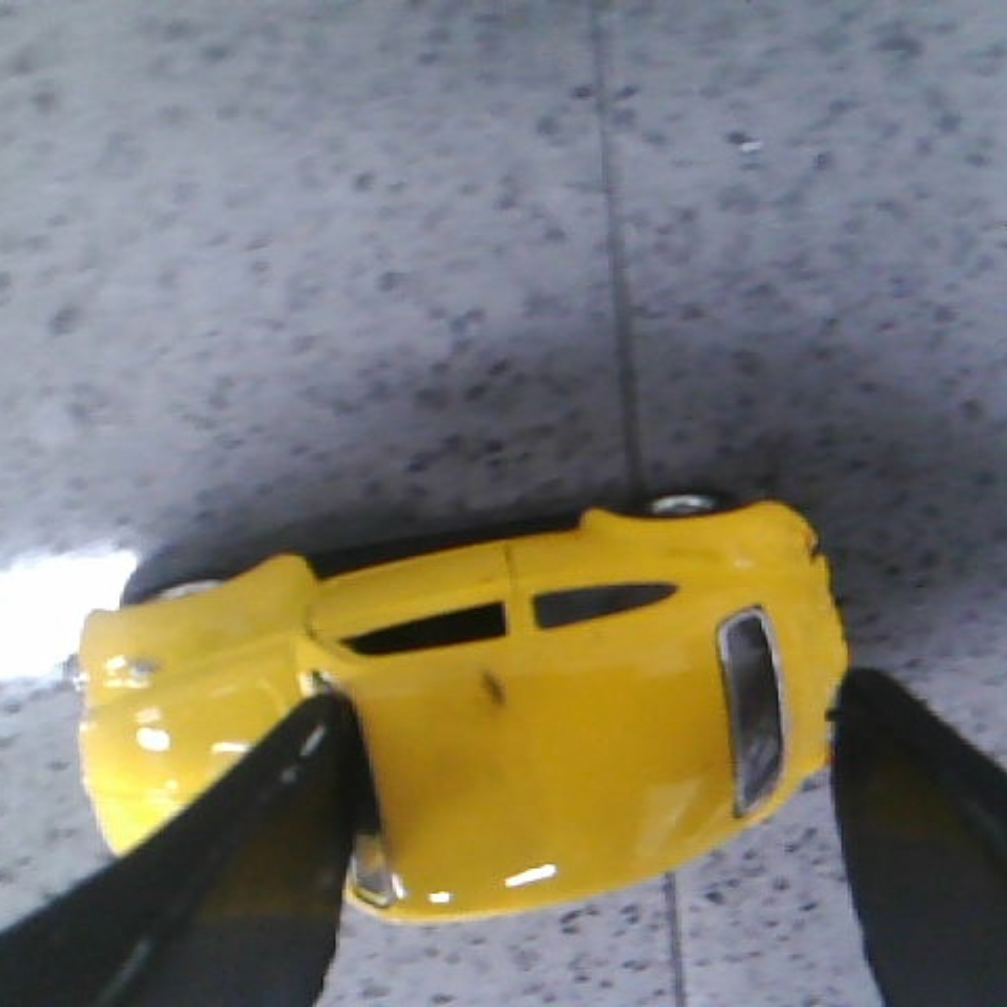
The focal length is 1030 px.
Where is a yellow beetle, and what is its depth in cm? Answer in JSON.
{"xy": [588, 701], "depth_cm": 11.2}
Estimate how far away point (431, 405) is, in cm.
14.7
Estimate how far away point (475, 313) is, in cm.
14.6
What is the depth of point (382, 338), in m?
0.145
